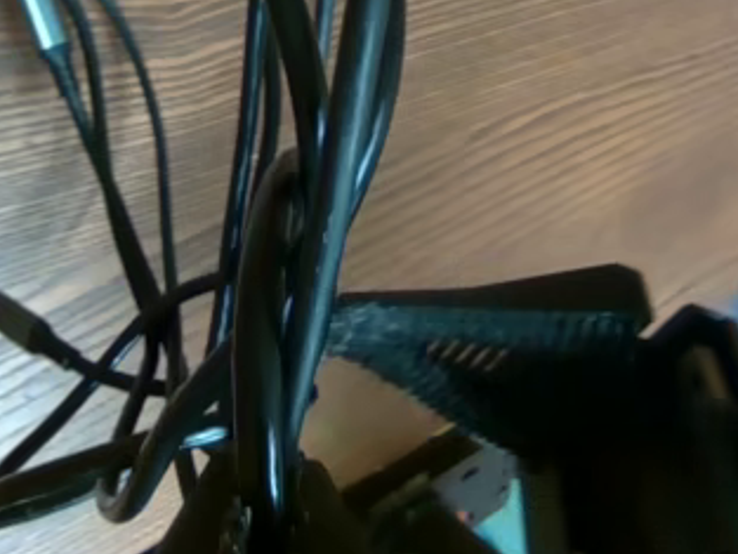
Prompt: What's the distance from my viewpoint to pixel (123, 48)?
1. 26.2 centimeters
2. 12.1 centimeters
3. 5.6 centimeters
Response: 1. 26.2 centimeters

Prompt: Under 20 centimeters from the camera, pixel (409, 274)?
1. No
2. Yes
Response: 1. No

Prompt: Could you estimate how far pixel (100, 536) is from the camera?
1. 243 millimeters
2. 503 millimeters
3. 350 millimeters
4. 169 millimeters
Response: 3. 350 millimeters

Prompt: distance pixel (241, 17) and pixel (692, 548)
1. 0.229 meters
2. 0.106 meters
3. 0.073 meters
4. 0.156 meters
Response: 1. 0.229 meters

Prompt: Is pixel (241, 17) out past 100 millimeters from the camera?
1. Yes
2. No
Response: 1. Yes

